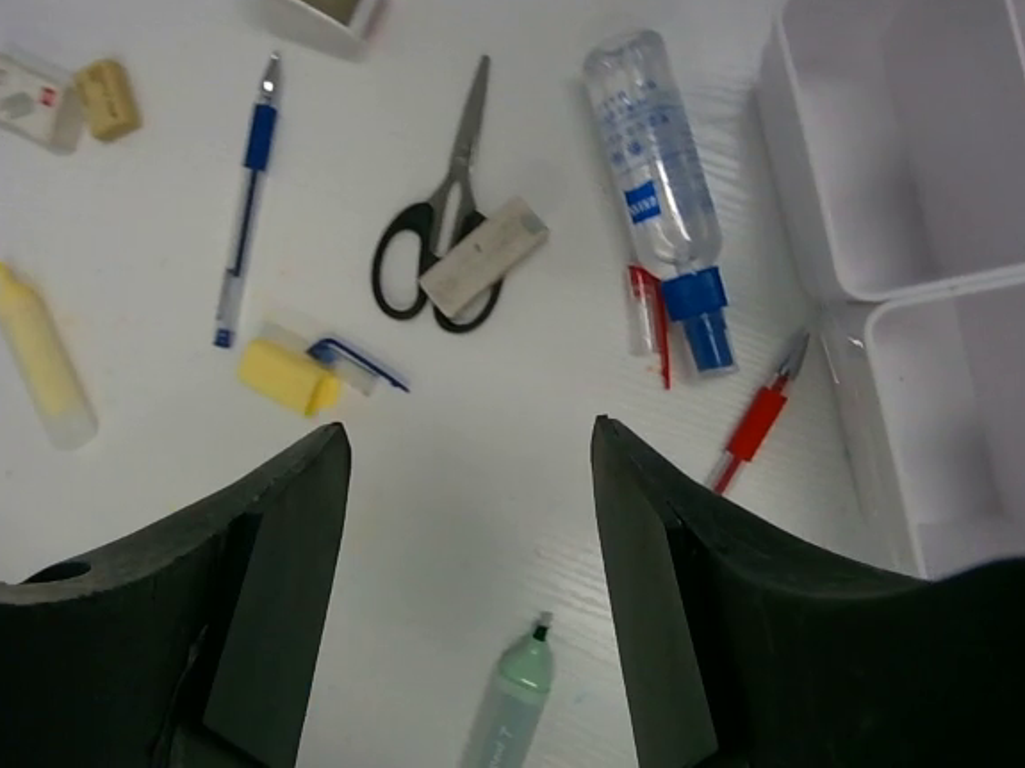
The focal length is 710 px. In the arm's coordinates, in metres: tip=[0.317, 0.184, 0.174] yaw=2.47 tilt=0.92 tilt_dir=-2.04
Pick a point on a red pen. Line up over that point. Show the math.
Red pen: at (753, 423)
Going straight down, the gripper lands at: (575, 396)
Offset right in the image ≈ 0.069 m
Offset up in the image ≈ -0.009 m
Image right, in the arm's axes = (cos(yaw), sin(yaw)) = (cos(2.47), sin(2.47)) = (-0.783, 0.622)
Image up, in the arm's axes = (-sin(yaw), cos(yaw)) = (-0.622, -0.783)
Move = offset right × image right + offset up × image up = 0.069 × (-0.783, 0.622) + (-0.009) × (-0.622, -0.783) = (-0.048, 0.050) m
Goal = tip + move = (0.317, 0.184) + (-0.048, 0.050) = (0.269, 0.234) m
Length of the move = √((-0.048)² + 0.050²) = 0.069 m
Lined up to begin with (within 0.02 m)? 0.069 ≥ 0.02, so no
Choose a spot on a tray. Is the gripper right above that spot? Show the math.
Tray: at (918, 296)
Going straight down, the gripper lands at: (575, 396)
Offset right in the image ≈ 0.105 m
Offset up in the image ≈ 0.031 m
Image right, in the arm's axes = (cos(yaw), sin(yaw)) = (cos(2.47), sin(2.47)) = (-0.783, 0.622)
Image up, in the arm's axes = (-sin(yaw), cos(yaw)) = (-0.622, -0.783)
Move = offset right × image right + offset up × image up = 0.105 × (-0.783, 0.622) + 0.031 × (-0.622, -0.783) = (-0.101, 0.041) m
Goal = tip + move = (0.317, 0.184) + (-0.101, 0.041) = (0.216, 0.225) m
Length of the move = √((-0.101)² + 0.041²) = 0.109 m
Lined up (within 0.02 m)? 0.109 ≥ 0.02, so no
